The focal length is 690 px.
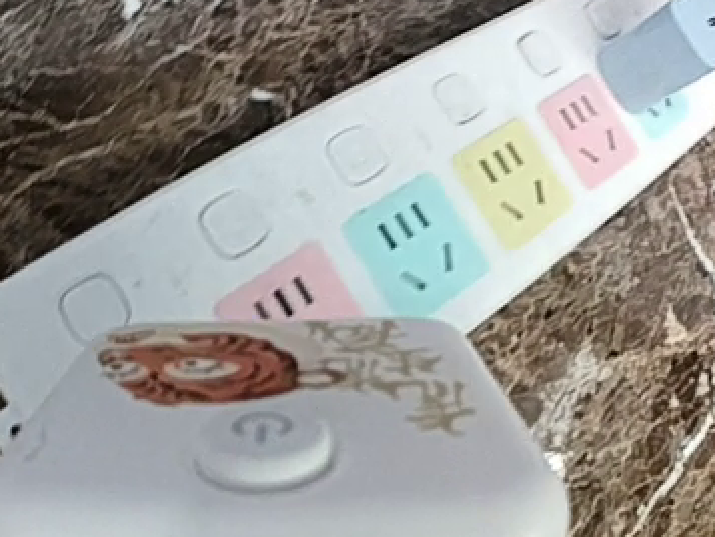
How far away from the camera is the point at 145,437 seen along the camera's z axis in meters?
0.063

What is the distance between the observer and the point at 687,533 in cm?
25.1

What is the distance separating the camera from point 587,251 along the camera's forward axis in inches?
10.04

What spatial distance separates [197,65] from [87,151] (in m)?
0.047

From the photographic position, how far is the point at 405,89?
0.668 feet

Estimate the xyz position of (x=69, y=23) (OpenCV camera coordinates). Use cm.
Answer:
(-9.2, -8.1, 20.0)

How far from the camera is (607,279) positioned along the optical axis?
25.6 cm

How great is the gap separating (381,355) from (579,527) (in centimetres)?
18.6

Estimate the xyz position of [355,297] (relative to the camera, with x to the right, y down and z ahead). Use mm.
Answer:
(-1, 8, 184)

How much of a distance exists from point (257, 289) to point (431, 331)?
3.46 inches

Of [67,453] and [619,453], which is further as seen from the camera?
[619,453]

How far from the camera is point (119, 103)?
0.661 ft

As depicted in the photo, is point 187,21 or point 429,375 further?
point 187,21

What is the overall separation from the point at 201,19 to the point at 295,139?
0.218 ft

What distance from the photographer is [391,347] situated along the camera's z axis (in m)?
0.089

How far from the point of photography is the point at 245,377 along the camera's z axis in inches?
3.08

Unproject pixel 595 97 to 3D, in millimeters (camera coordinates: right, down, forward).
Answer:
(86, -61, 232)

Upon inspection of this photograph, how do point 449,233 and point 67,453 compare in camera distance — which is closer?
point 67,453

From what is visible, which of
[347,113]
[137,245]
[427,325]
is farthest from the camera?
[347,113]

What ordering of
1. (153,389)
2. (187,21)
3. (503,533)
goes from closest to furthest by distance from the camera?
(503,533) → (153,389) → (187,21)

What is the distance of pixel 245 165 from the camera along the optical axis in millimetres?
181

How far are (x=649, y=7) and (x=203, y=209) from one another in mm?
204

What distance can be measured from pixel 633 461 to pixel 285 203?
0.553ft
